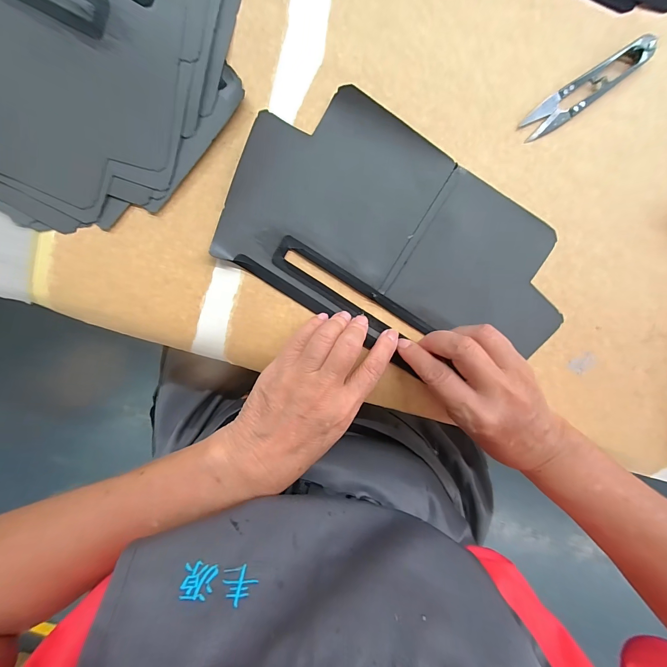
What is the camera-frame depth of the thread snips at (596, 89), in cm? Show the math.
Opposite edges: (519, 129), (651, 35)
Physical span parallel to the image plane ≈ 12.4 cm
Span in pixels = √((651 − 519)² + (129 − 35)²) = 162 px
Focal length ≈ 320 px
Distance = focal length × physical span / span in pixels = 320 × 12.4 / 162 = 24.5 cm
